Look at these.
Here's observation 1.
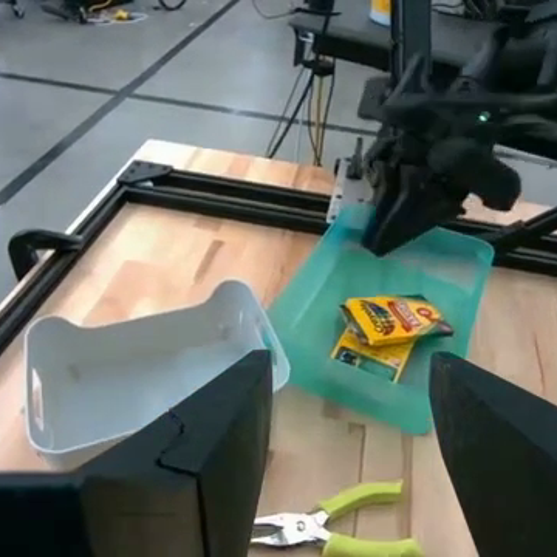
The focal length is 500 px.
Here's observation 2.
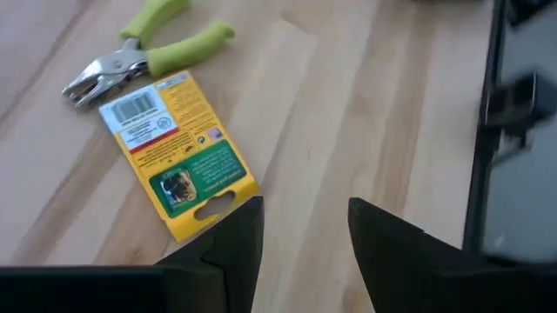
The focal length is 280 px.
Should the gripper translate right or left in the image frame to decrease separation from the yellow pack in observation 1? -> right
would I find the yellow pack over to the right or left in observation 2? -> left
